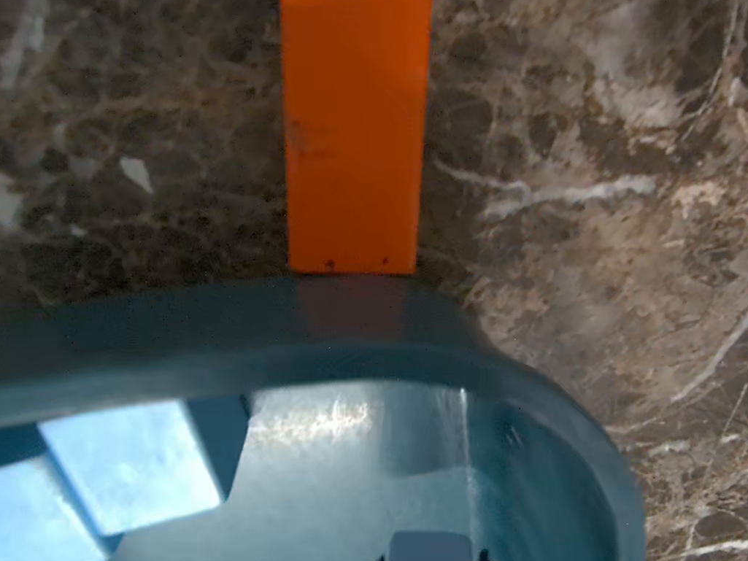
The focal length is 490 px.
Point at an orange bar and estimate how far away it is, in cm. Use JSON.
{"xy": [355, 106], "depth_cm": 10.3}
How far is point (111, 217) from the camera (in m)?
0.117
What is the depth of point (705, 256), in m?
0.144
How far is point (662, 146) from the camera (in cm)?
13.0
